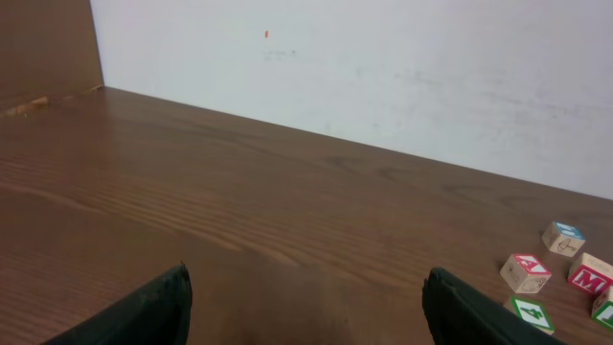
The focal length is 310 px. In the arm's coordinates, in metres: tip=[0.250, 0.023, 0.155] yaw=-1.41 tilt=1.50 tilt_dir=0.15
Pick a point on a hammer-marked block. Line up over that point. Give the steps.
Hammer-marked block: at (524, 273)
Going straight down, the gripper lands: below the picture
Gap right in the picture ≈ 0.254 m
Gap up in the picture ≈ 0.162 m
Picture right, in the arm's axes = (cos(yaw), sin(yaw)) = (cos(-1.41), sin(-1.41)) = (0.160, -0.987)
Picture up, in the arm's axes = (-sin(yaw), cos(yaw)) = (0.987, 0.160)
Move = gap right × picture right + gap up × picture up = 0.254 × (0.160, -0.987) + 0.162 × (0.987, 0.160) = (0.201, -0.225) m
Goal = tip + move = (0.250, 0.023) + (0.201, -0.225) = (0.451, -0.202) m
Distance to move = √(0.201² + (-0.225)²) = 0.302 m
Lined up before moving (within 0.02 m)? 0.302 ≥ 0.02, so no
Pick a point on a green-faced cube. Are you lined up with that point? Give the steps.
Green-faced cube: at (529, 310)
Going straight down, the gripper lands: below the picture
Gap right in the picture ≈ 0.226 m
Gap up in the picture ≈ 0.113 m
Picture right, in the arm's axes = (cos(yaw), sin(yaw)) = (cos(-1.41), sin(-1.41)) = (0.160, -0.987)
Picture up, in the arm's axes = (-sin(yaw), cos(yaw)) = (0.987, 0.160)
Move = gap right × picture right + gap up × picture up = 0.226 × (0.160, -0.987) + 0.113 × (0.987, 0.160) = (0.148, -0.205) m
Goal = tip + move = (0.250, 0.023) + (0.148, -0.205) = (0.398, -0.182) m
Distance to move = √(0.148² + (-0.205)²) = 0.253 m
Lined up (within 0.02 m)? 0.253 ≥ 0.02, so no
